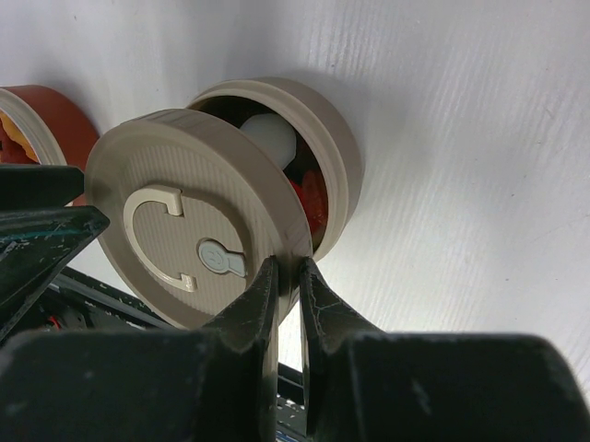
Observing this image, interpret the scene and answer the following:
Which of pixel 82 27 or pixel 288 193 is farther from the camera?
pixel 82 27

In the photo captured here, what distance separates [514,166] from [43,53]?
1.162ft

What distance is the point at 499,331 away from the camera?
22.5 centimetres

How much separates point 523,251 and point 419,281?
0.062m

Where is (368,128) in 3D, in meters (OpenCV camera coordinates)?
(0.042, -0.054, 0.206)

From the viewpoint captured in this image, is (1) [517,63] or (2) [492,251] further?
(2) [492,251]

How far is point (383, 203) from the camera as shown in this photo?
0.727 ft

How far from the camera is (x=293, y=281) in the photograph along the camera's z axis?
0.113m

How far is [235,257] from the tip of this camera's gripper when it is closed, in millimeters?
23

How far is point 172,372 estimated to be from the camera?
0.032m

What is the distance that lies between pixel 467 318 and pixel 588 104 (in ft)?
0.446

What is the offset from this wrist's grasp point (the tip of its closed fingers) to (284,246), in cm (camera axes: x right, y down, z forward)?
(-0.2, -0.8, -1.7)

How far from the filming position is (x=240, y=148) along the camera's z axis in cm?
13.2

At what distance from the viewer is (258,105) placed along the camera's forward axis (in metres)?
0.200

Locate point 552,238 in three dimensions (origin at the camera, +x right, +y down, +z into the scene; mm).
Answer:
(137, 8, 189)

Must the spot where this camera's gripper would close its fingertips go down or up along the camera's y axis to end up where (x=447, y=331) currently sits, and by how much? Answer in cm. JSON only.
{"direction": "down", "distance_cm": 5.6}

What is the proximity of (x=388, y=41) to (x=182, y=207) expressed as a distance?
133mm

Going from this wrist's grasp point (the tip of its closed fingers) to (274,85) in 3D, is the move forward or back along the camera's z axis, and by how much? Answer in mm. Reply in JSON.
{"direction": "forward", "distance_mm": 35}

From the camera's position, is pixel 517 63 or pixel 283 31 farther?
pixel 283 31

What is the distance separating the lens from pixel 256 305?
93 millimetres

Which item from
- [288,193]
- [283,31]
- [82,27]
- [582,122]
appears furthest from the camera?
[82,27]

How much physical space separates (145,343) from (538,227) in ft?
0.698

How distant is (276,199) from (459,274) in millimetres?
145

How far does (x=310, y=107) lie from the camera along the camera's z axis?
18.0 cm

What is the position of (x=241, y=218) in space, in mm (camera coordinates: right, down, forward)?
(-21, -1, 143)

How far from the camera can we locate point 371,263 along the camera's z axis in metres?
0.244

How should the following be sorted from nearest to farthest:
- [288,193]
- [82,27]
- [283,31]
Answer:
[288,193] < [283,31] < [82,27]
